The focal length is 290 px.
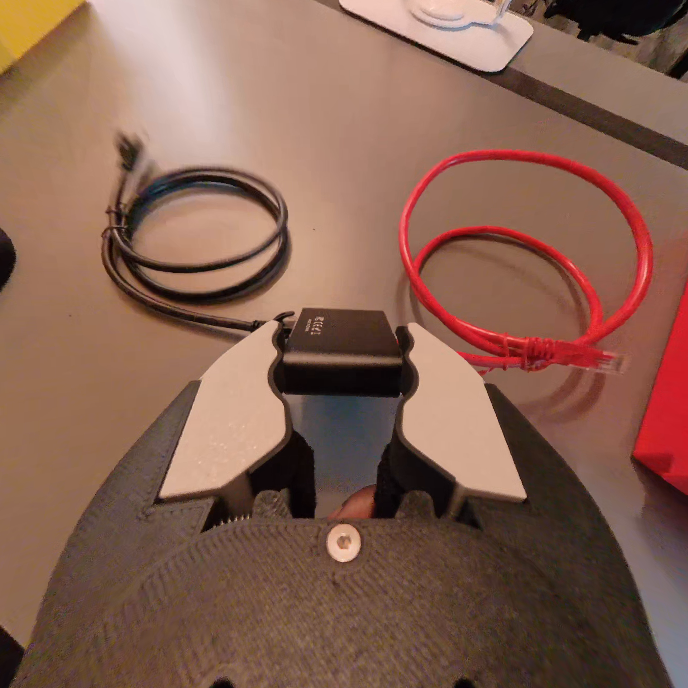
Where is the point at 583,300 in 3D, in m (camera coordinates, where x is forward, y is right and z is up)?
(0.221, 0.183, 0.033)

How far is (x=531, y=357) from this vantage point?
150mm

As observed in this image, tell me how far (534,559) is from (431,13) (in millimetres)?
548

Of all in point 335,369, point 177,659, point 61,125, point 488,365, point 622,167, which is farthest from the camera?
point 622,167

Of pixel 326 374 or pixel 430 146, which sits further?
pixel 430 146

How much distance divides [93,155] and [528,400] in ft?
1.21

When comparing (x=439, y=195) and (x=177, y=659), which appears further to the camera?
(x=439, y=195)

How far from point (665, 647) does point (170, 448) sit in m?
0.25

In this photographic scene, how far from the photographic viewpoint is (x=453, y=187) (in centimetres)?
25.5

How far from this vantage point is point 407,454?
2.78 inches

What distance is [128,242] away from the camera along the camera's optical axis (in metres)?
0.20

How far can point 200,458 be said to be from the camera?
6.8 cm

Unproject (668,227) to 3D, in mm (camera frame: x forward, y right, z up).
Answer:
(262, 295, 106)

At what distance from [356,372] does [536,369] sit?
0.15 m

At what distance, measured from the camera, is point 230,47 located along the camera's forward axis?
0.30 m

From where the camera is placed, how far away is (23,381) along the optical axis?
0.16 meters

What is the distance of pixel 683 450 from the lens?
148 millimetres

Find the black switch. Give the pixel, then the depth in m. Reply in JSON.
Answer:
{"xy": [342, 348], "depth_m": 0.119}
